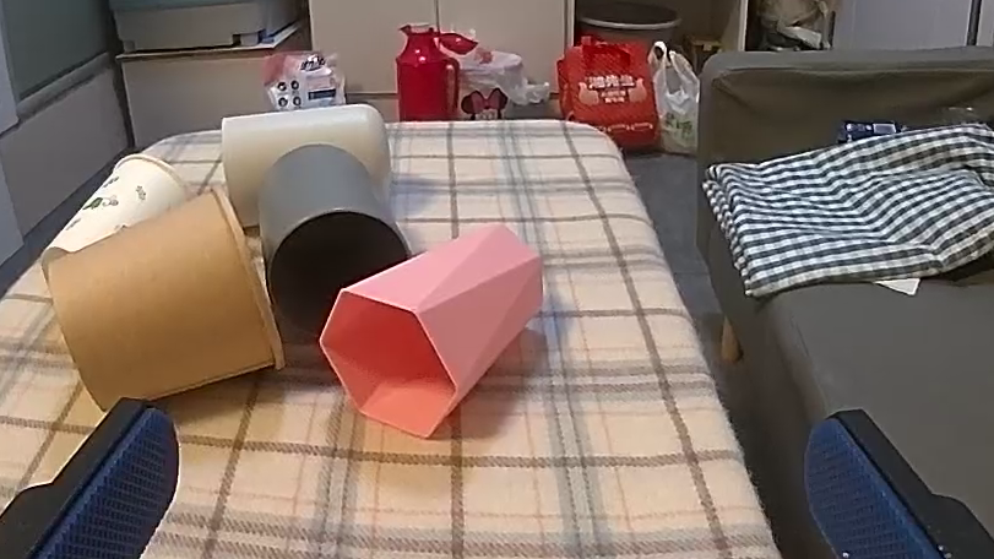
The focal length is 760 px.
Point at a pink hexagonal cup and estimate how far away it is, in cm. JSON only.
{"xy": [409, 338], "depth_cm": 30.5}
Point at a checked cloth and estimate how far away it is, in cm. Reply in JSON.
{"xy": [900, 205], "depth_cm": 82.6}
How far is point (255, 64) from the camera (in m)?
1.94
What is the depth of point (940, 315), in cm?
68.9
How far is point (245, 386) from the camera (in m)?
0.33
